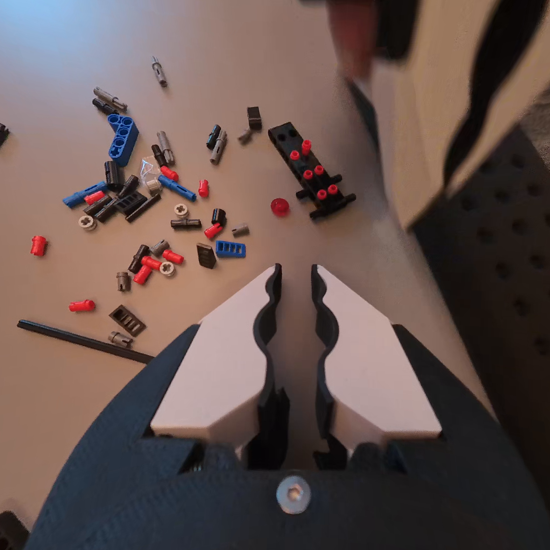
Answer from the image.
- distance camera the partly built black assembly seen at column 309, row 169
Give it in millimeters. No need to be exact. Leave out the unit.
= 184
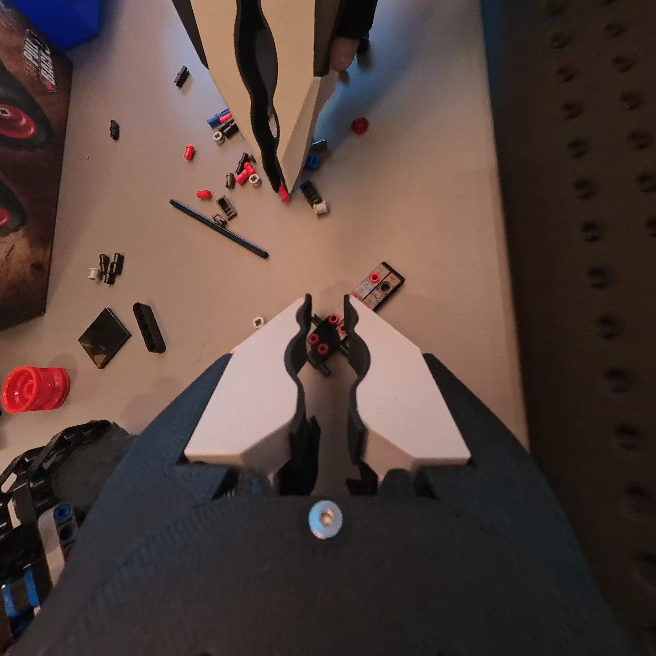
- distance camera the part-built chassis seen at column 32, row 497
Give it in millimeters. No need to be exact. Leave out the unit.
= 112
